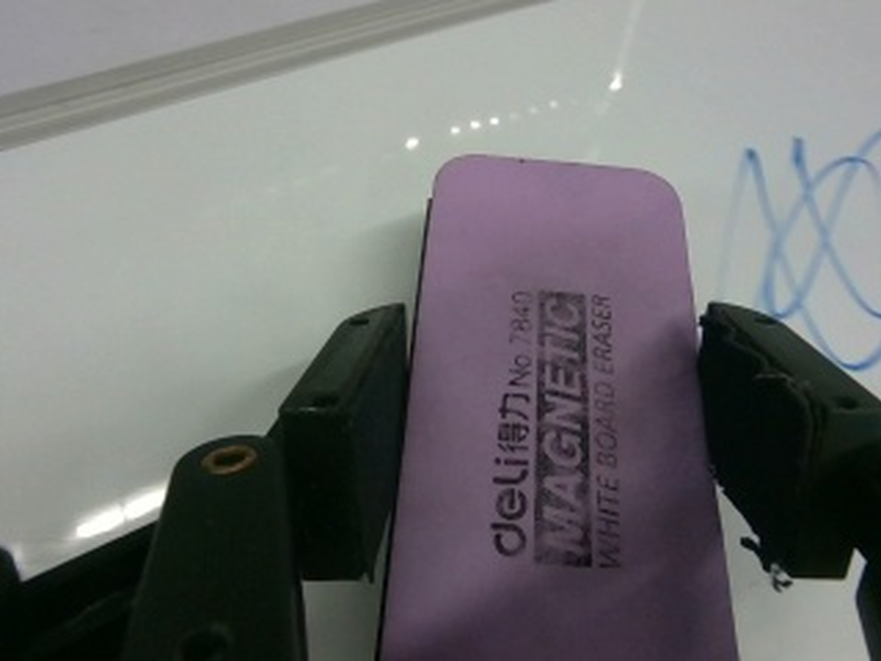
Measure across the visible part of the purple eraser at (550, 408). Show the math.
Actual size ≈ 4.2 cm
Opposite edges: (408, 408), (697, 408)
Apparent size = 697 - 408 = 289 px
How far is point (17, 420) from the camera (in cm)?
11.8
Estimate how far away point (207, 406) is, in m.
0.123
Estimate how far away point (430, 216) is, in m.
0.101
